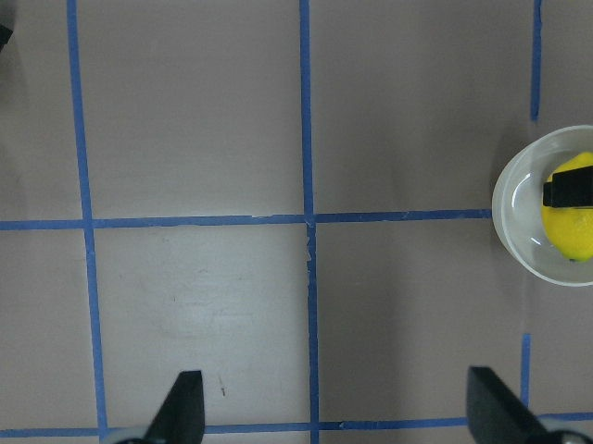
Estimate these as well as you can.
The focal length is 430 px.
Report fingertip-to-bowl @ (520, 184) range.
15.4 inches
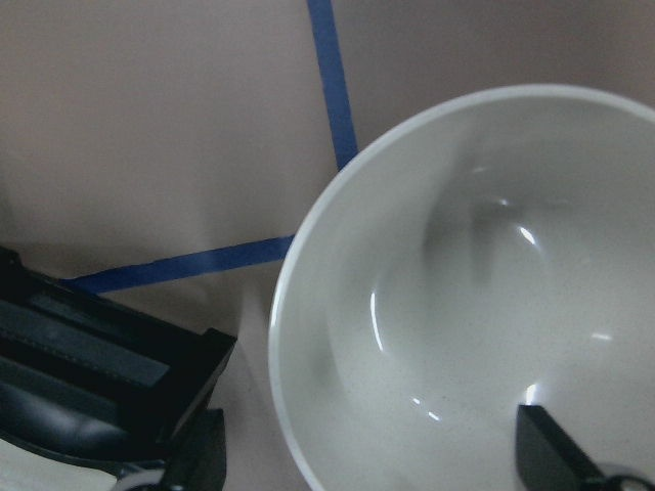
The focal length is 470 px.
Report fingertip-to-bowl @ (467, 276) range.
3.1 inches
